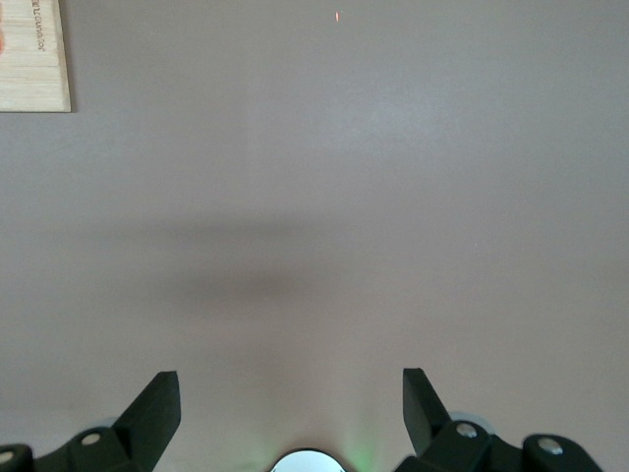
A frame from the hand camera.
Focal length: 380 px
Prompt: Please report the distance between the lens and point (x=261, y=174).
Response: That's 24.0 inches.

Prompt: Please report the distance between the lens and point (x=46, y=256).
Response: That's 25.4 inches.

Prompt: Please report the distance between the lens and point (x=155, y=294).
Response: That's 25.7 inches.

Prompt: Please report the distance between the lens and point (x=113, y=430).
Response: That's 4.4 inches.

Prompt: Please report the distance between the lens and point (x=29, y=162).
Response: That's 24.1 inches.

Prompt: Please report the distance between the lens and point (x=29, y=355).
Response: That's 26.9 inches.

